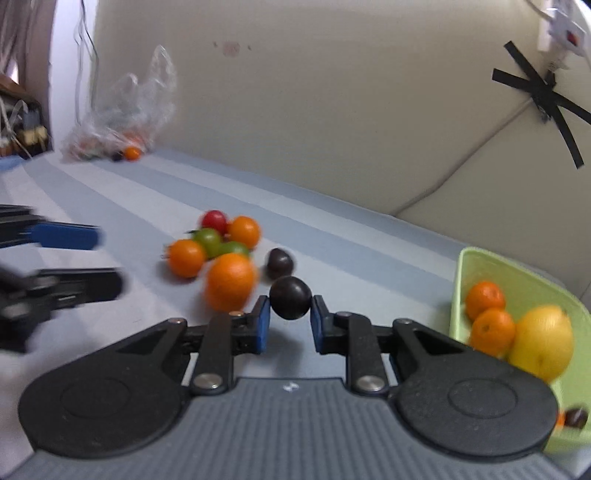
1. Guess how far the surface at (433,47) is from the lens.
27.1 centimeters.
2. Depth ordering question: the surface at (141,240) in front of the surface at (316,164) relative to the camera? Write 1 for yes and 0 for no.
1
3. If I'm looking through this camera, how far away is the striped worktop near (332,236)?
30.9 centimeters.
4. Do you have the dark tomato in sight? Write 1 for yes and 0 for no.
1
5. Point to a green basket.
(480,266)
